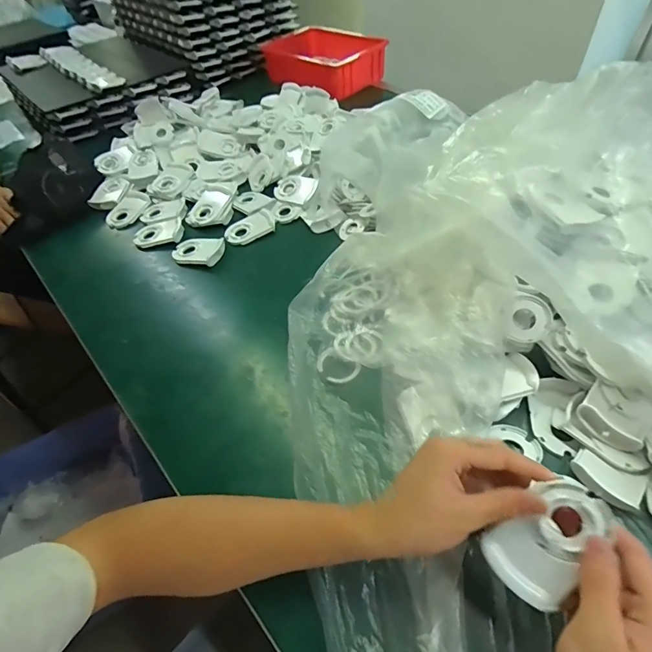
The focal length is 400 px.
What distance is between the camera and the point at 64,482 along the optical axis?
1.14 m

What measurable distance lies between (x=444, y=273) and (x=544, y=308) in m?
0.11

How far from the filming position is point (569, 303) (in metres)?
0.44

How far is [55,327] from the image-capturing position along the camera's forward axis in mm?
1419

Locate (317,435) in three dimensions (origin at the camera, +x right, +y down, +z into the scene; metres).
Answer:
(-0.008, 0.115, 0.417)

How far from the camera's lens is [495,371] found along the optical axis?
40.7 cm

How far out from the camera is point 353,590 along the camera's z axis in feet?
1.08

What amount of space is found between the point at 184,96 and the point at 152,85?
0.290 feet

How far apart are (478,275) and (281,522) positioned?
0.32 meters

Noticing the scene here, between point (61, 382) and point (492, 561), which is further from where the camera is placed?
point (61, 382)

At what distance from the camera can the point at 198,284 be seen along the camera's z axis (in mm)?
594

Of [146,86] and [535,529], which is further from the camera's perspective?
[146,86]

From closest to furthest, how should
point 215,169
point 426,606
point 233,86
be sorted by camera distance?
point 426,606, point 215,169, point 233,86

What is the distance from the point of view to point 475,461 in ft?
0.95

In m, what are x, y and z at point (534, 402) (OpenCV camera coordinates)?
(0.220, 0.081, 0.418)

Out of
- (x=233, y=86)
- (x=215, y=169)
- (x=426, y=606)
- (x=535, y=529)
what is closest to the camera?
(x=535, y=529)

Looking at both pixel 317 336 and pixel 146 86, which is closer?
pixel 317 336

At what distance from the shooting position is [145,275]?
61.3 centimetres

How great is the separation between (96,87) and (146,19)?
38.4 cm

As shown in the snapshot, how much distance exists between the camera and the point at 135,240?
2.197 feet

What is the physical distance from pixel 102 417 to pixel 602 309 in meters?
1.25

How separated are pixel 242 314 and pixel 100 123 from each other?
0.75 meters

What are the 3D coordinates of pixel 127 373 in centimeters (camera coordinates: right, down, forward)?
(-24.2, 5.8, 48.2)
